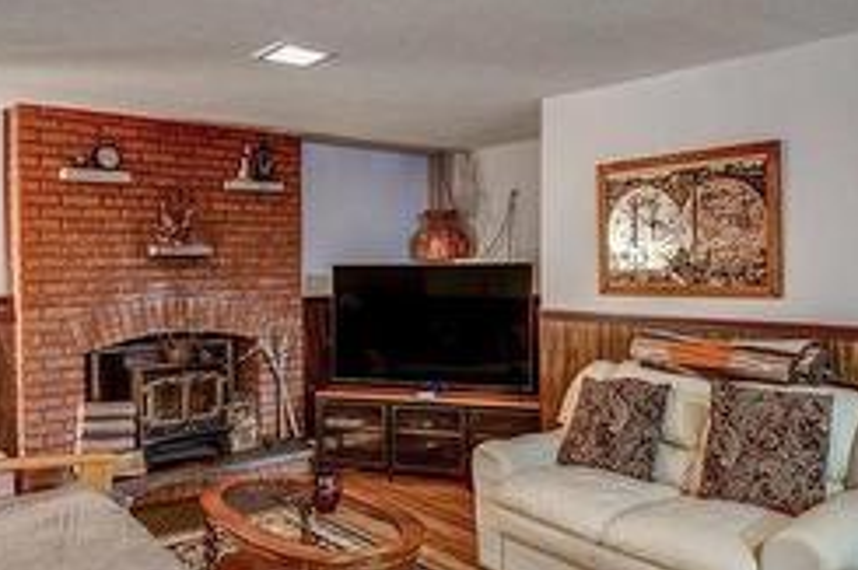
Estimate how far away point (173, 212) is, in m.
4.61
